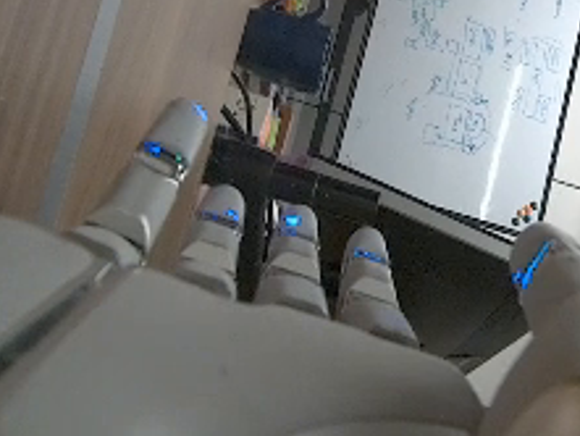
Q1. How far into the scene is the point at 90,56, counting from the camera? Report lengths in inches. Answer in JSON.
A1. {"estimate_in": 10.5}

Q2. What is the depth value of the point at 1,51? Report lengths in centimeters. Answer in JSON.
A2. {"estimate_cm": 20.6}

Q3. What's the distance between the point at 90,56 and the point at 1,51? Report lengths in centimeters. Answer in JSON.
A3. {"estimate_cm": 6.2}

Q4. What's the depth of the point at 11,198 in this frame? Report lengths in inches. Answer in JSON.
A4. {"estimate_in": 9.5}

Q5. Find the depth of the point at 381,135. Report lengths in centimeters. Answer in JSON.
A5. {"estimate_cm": 198.4}

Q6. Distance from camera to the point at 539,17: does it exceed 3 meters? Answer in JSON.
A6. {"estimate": false}

